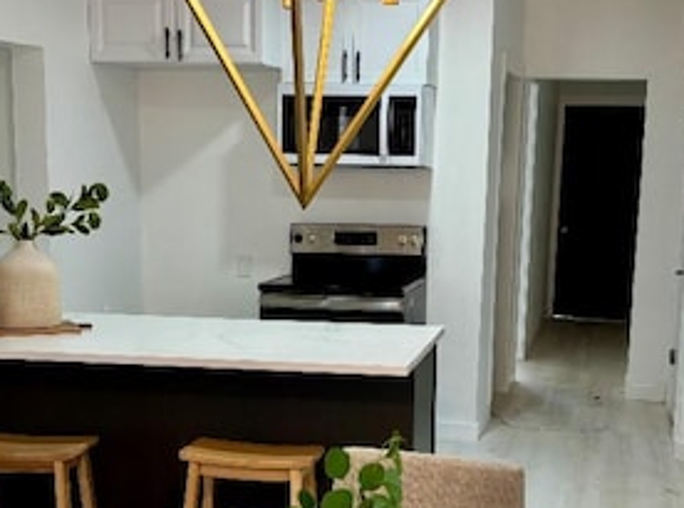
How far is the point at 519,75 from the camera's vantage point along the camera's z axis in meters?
6.65

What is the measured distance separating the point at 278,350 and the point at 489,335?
115 inches

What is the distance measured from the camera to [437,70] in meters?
5.72

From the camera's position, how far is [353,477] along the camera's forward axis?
2479 mm

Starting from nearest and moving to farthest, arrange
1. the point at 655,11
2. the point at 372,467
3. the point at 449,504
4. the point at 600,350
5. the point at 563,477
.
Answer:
1. the point at 372,467
2. the point at 449,504
3. the point at 563,477
4. the point at 655,11
5. the point at 600,350

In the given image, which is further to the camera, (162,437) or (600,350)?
(600,350)

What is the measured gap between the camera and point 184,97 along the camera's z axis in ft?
20.1

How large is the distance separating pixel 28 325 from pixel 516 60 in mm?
3735

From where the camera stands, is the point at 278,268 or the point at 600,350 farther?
the point at 600,350

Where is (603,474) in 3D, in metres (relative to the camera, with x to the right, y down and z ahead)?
(1.25, 1.05, 5.37)

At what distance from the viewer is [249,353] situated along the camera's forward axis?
338 cm

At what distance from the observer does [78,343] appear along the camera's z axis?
139 inches

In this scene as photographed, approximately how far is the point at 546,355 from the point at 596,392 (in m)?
1.36

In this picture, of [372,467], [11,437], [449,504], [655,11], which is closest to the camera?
[372,467]

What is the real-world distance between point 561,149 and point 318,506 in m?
9.20

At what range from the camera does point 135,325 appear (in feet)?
12.8

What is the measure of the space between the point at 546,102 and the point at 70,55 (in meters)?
5.03

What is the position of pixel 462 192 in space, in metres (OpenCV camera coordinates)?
(0.61, -0.31, 5.79)

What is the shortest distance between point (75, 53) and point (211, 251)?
50.9 inches

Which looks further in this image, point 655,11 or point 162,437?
point 655,11

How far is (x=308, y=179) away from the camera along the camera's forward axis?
178 cm

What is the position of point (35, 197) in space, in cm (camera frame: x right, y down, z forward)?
(-136, -25, 512)

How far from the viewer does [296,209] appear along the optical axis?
6.04 metres
